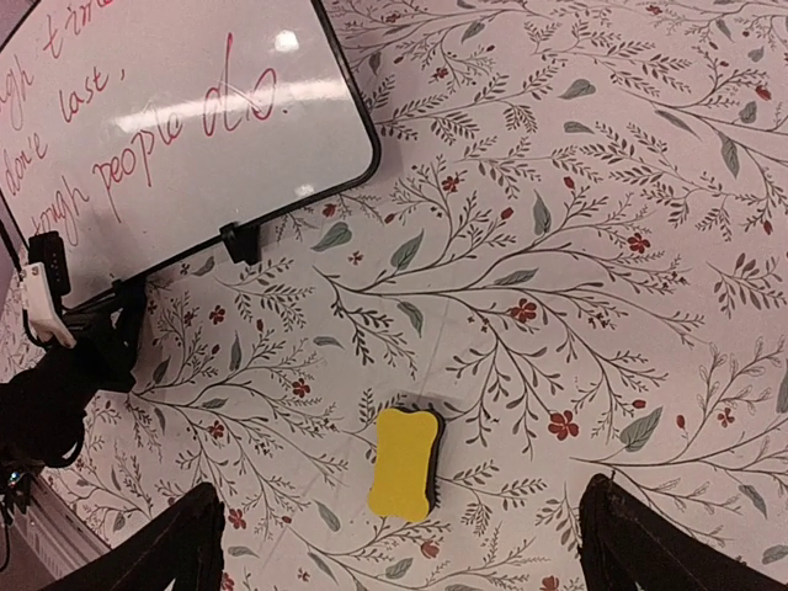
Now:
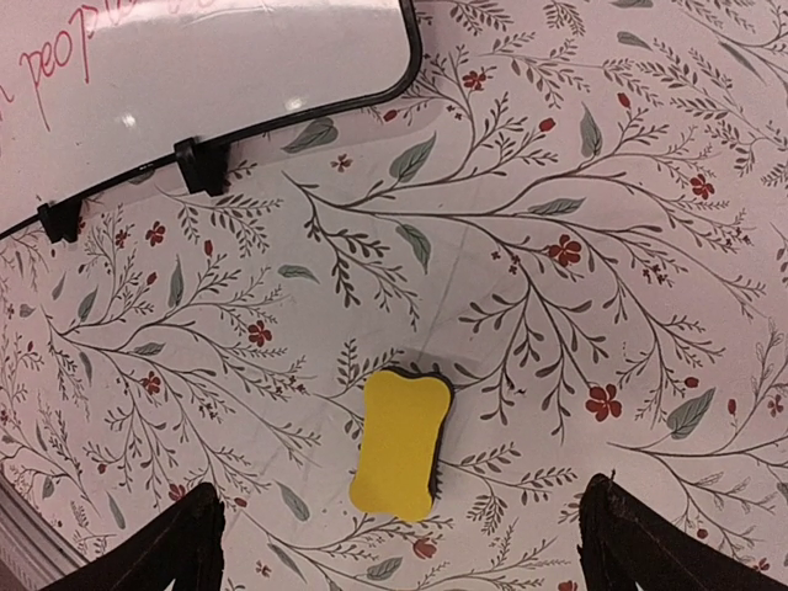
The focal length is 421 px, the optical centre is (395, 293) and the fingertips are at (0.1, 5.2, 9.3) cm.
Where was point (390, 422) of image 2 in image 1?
[395, 445]
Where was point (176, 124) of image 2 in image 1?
[219, 215]
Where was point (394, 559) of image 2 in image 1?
[406, 560]
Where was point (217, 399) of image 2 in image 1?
[269, 439]
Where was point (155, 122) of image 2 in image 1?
[203, 214]
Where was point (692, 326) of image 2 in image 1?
[635, 359]
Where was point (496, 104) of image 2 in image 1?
[467, 201]
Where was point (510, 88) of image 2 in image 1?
[478, 186]
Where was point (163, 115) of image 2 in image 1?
[208, 208]
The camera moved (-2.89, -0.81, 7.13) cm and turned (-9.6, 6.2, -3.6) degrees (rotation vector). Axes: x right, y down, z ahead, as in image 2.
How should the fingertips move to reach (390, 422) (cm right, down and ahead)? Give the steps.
In image 1: (395, 445)
Lens distortion: too large to triangulate
Depth by eye ~ 17.9 cm
Right of the camera = (x - centre x) * depth / focal length = (390 - 395) * 17.9 / 421 = -0.2 cm
Down from the camera = (y - centre y) * depth / focal length = (422 - 293) * 17.9 / 421 = 5.5 cm
From the fingertips = (right, down, depth) - fingertips = (-0.2, 5.5, 17.9) - (0.1, 5.2, 9.3) = (-0.3, 0.3, 8.6) cm
Between the fingers? no
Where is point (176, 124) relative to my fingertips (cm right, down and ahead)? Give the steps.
In image 1: (219, 215)
Lens distortion: too large to triangulate
Depth by eye ~ 19.9 cm
Right of the camera ~ -12.2 cm
Down from the camera ~ -9.4 cm
From the fingertips = (right, down, depth) - fingertips = (-12.2, -9.4, 19.9) - (0.1, 5.2, 9.3) = (-12.3, -14.6, 10.6) cm
Between the fingers? no
